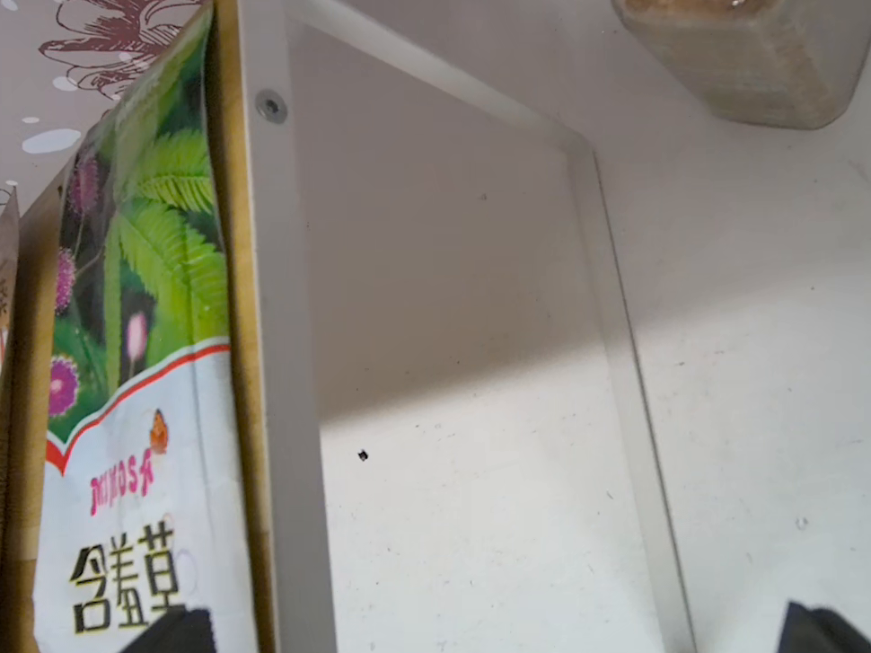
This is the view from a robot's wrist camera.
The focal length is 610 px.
Along the approach direction, how far is the jar at (749, 3) past the fingertips in centimeters? -> 9.5
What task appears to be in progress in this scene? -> Possibly handling or sorting packets, though this is unclear
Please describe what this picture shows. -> A packet printed with green leaves and pink flowers lies beside a white-edged frame on a pale surface, with part of a clear container of brown contents at the upper right.
sideways + vertical offset from gripper axis to the jar at (749, 3)
I need it in centimeters. Count right and down as positive. -> [+5.9, -8.1]
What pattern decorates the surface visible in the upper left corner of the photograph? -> A dark red floral design with white spots
Is the fingertip distance to the mimosa packet at (142, 413) shorter than 20 centimetres? (yes/no) -> Yes
